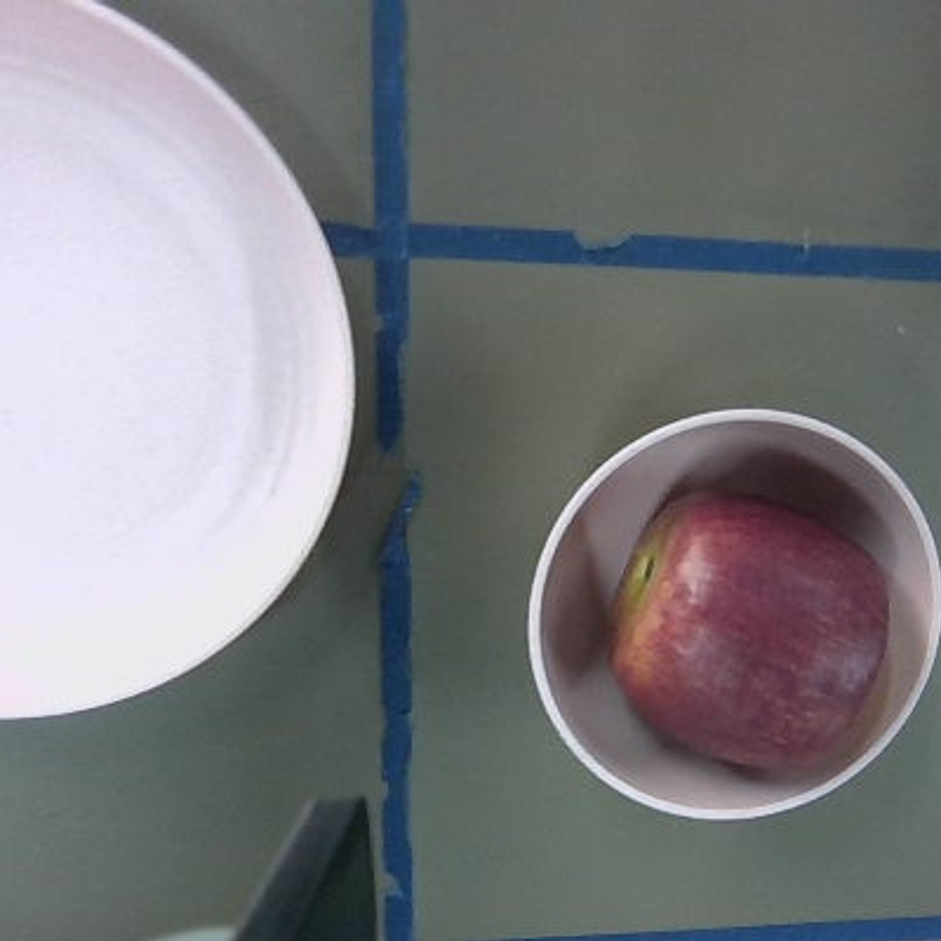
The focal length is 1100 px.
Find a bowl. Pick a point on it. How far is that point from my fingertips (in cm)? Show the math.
Where the fingertips would meet: at (698, 827), depth ≈ 15.9 cm
Bowl: at (554, 681), depth ≈ 31.0 cm
Forward = object depth − fingertip depth = 31.0 − 15.9 = 15.1 cm
Right of the fingertips ≈ -3.0 cm
Down from the fingertips ≈ -0.5 cm
Total distance = √(forward² + right² + down²) = √(15.1² + (-3.0)² + (-0.5)²) = 15.4 cm
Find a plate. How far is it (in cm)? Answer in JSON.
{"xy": [59, 354], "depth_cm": 31.3}
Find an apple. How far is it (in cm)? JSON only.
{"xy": [751, 631], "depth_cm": 29.3}
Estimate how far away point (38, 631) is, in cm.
33.0
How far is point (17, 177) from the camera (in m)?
0.302
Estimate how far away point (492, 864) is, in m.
0.377
